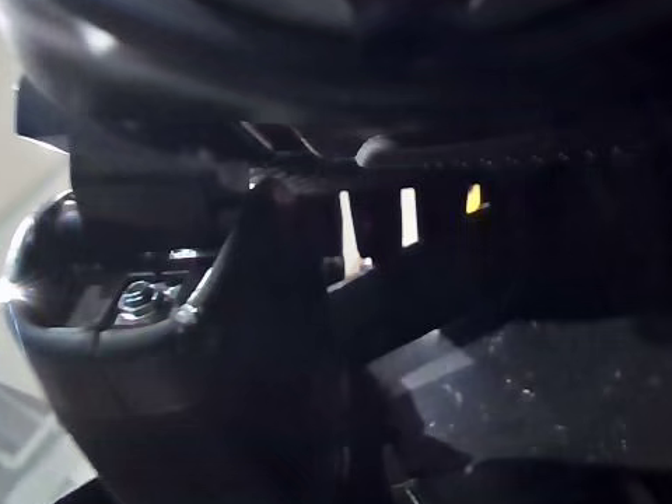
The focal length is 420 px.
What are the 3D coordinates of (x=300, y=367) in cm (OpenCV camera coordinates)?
(-0.6, 2.0, 7.5)

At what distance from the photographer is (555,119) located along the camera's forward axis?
59 mm

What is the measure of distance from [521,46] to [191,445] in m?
0.073

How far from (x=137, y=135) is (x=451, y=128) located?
4.7 centimetres

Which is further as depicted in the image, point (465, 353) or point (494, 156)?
point (465, 353)

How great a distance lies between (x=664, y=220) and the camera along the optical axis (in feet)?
0.288

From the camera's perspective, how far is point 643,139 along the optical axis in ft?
0.204

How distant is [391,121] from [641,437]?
0.082 metres

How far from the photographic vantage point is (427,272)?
97 mm

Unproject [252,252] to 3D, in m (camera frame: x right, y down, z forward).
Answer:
(-0.013, 0.000, 0.069)

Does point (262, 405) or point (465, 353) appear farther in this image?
point (465, 353)

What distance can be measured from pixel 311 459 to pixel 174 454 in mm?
24

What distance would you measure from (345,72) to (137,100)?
3.0 centimetres

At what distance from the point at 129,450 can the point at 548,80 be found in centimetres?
8.1

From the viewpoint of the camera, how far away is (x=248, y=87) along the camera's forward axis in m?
0.058

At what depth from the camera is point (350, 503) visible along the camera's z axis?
85 millimetres

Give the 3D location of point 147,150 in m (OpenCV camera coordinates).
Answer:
(-0.029, -0.016, 0.067)

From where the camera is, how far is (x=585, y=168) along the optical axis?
0.271ft

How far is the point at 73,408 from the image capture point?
64 mm

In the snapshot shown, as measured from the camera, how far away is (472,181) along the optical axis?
8.7 centimetres

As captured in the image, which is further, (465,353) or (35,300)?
(465,353)
